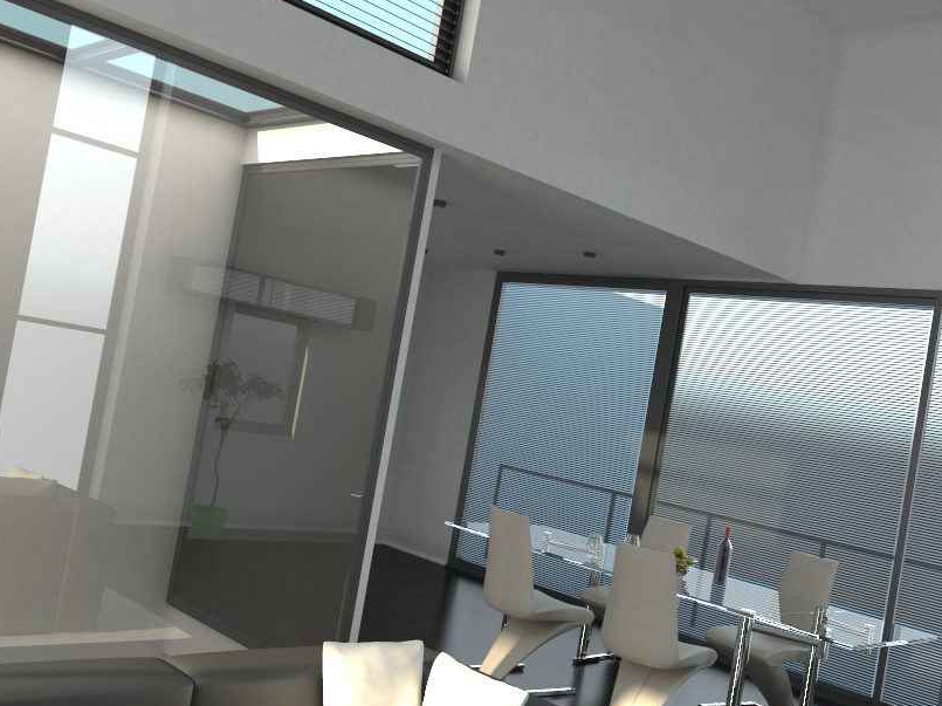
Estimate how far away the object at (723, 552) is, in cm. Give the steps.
Edge pixels: (728, 526), (718, 585)
Physical size ≈ 33.8 cm
Size in the image = √((728 − 718)² + (585 − 526)²) = 60 px
Focal length ≈ 1040 px
Depth = focal length × physical size / size in the image = 1040 × 33.8 / 60 = 585.9 cm
